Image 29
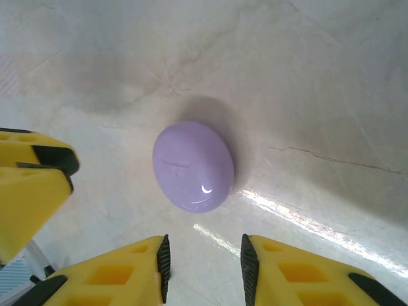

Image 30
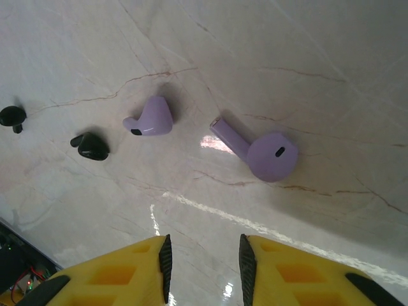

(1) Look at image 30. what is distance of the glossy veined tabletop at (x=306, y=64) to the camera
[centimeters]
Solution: 7.1 cm
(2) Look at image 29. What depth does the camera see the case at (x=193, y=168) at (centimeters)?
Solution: 11.8 cm
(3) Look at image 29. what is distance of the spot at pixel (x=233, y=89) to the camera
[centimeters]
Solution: 11.7 cm
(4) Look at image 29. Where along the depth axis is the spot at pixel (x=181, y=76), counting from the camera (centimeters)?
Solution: 13.5 cm
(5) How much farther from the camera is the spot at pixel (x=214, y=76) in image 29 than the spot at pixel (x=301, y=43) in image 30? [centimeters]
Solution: 5.2 cm
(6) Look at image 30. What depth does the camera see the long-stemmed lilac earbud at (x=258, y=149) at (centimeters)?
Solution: 8.9 cm
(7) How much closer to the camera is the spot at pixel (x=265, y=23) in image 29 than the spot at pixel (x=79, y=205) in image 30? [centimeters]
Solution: 11.3 cm
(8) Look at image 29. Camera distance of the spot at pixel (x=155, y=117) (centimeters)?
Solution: 15.9 cm
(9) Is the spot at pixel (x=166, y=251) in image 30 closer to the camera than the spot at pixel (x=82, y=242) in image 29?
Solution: Yes
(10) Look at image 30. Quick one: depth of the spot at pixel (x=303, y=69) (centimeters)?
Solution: 7.3 cm
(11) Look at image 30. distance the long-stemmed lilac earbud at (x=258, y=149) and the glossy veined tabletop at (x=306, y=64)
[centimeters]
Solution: 3.1 cm
